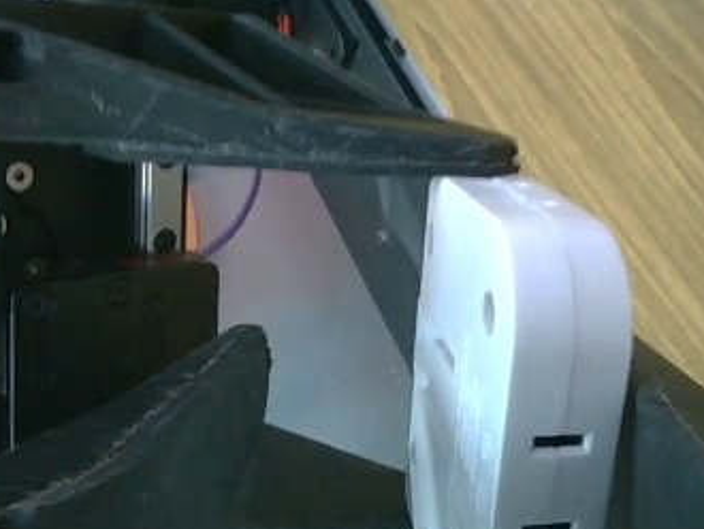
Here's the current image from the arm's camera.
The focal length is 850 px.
Prompt: Camera-to-spot at pixel (201, 284) range? Tell me briefly.
Response: Maybe 20.2 centimetres.

Prompt: What's the depth to the spot at pixel (641, 508)? Tell me briefly.
Response: About 9.8 centimetres from the camera.

Prompt: What's the camera depth reading for the spot at pixel (325, 261)? Tell me briefly.
Response: It's 56.6 centimetres away.

Prompt: Can you estimate how far the spot at pixel (429, 483) is from the spot at pixel (641, 508)? Tell me briefly.
Response: About 4.9 centimetres, straight-line.

Prompt: At what distance from the camera does the spot at pixel (688, 135) appear? Tell me briefly.
Response: That's 27.3 centimetres.

Prompt: How far are the spot at pixel (325, 261) and the spot at pixel (688, 135) from each other? Tell me briefly.
Response: Roughly 32.3 centimetres in a straight line.

Prompt: How far away does the spot at pixel (389, 47) sit from the point where this was shot? Tell me briefly.
Response: The camera is 43.9 centimetres from the spot at pixel (389, 47).

